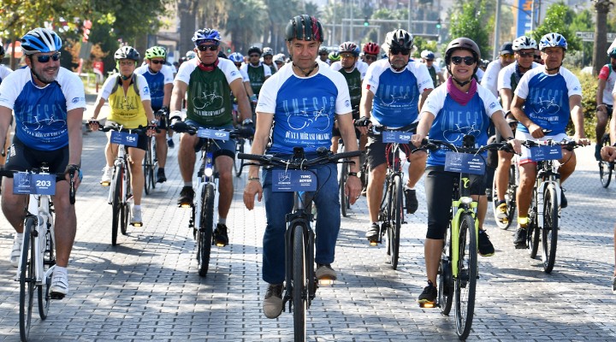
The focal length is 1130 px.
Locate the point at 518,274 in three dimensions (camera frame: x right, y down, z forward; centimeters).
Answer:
(180, 89, 973)

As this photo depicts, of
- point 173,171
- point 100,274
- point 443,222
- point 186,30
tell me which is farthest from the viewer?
point 186,30

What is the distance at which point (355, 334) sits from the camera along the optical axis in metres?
7.31

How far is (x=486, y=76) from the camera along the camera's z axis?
13.5 metres

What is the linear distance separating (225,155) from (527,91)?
293 cm

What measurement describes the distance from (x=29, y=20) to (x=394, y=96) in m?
17.5

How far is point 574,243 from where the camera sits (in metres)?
11.7

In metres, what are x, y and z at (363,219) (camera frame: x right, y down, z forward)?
(0.66, 0.57, 13.48)

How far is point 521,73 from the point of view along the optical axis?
12.5 metres

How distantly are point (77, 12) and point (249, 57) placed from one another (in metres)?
6.61

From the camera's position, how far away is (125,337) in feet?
23.6

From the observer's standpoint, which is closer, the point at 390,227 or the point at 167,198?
the point at 390,227

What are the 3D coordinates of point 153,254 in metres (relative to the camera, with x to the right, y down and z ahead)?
(-1.44, 0.78, 10.58)

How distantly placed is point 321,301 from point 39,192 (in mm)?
2354

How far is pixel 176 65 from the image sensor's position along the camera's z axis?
1785 inches

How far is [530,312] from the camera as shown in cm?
813

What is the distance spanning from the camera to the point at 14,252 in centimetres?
913

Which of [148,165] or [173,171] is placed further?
[173,171]

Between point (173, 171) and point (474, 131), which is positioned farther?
point (173, 171)

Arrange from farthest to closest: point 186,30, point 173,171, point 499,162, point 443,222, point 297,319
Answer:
1. point 186,30
2. point 173,171
3. point 499,162
4. point 443,222
5. point 297,319

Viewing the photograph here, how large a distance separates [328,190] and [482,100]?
69.6 inches

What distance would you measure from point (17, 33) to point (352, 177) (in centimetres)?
2227

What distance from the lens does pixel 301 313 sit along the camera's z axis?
6238 mm
